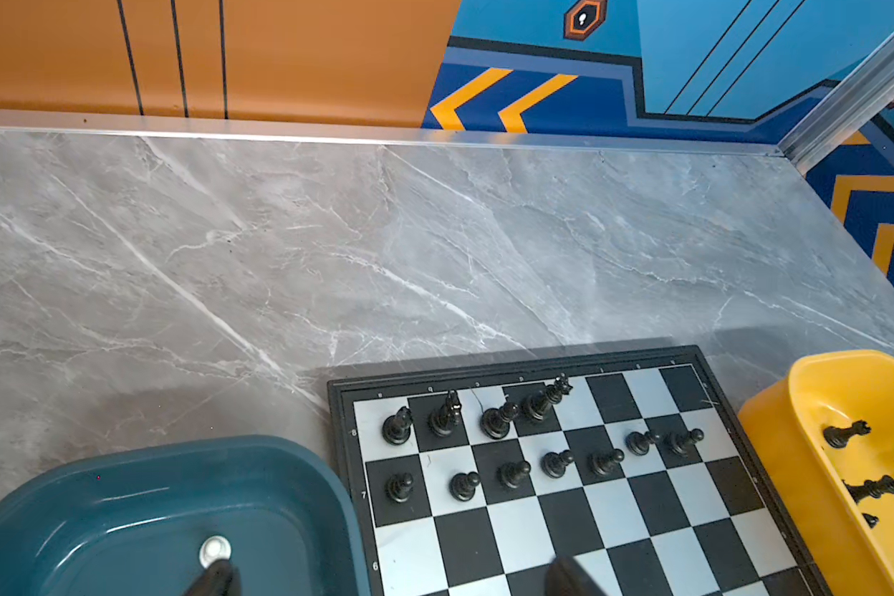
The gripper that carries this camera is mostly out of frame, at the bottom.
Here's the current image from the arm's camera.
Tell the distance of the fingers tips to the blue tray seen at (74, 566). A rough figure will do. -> approximately 23 centimetres
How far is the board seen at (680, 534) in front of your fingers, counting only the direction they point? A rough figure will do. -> approximately 16 centimetres
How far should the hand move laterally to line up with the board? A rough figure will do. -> right: 19 centimetres
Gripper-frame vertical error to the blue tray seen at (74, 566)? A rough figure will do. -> down: 13 centimetres
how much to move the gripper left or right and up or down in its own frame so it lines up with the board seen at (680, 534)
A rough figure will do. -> right: 19 centimetres, down: 18 centimetres
